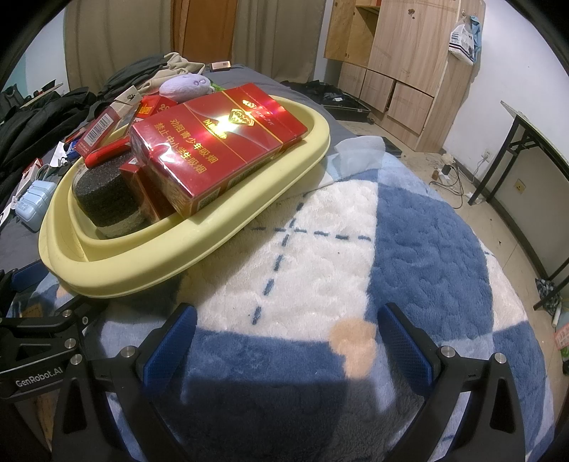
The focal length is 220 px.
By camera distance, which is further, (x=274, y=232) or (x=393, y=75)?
(x=393, y=75)

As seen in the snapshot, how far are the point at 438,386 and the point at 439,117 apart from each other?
1863 mm

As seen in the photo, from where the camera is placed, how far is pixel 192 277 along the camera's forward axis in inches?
4.54

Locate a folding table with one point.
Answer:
[533, 142]

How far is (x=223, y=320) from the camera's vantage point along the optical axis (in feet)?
0.336

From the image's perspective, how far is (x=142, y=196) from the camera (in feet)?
0.325

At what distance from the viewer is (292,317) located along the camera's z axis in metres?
0.107

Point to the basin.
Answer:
(142,270)

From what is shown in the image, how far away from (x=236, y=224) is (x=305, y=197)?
70mm

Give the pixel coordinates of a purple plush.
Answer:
(185, 85)

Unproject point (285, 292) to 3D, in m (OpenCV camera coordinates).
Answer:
(-0.003, 0.028, 0.114)

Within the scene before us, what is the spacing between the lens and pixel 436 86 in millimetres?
990

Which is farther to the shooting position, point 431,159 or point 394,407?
point 431,159

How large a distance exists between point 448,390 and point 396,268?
0.090 metres

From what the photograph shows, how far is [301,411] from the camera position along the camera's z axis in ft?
0.251

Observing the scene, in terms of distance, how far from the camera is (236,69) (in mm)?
485

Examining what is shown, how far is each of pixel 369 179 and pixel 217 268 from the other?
0.141 metres

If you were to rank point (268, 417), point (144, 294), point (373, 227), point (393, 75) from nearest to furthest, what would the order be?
point (268, 417), point (144, 294), point (373, 227), point (393, 75)

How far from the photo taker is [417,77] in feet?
3.564

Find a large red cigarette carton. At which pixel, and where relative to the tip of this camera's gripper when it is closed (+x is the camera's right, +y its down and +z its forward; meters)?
(217,146), offset (-0.038, -0.083, -0.032)

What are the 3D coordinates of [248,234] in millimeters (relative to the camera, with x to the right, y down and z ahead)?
(-26, -3, 134)
